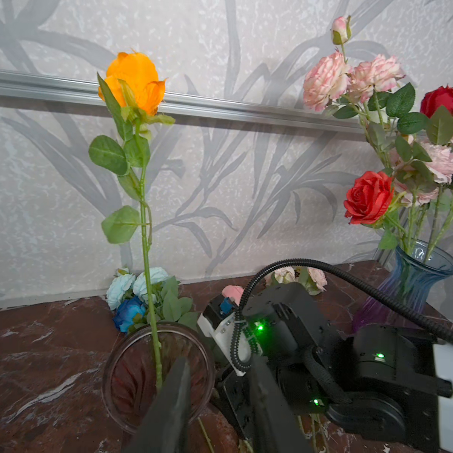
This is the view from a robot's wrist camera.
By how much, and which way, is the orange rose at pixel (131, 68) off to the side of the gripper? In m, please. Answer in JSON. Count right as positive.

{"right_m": -0.087}

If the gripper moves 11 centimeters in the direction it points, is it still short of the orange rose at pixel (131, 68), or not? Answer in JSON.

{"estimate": true}

